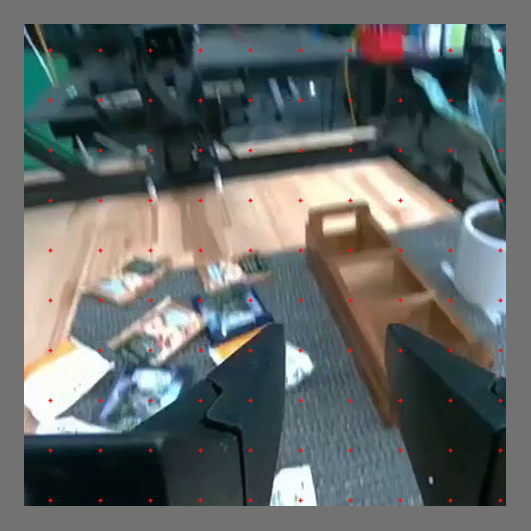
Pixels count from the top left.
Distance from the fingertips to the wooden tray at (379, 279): 34.2 cm.
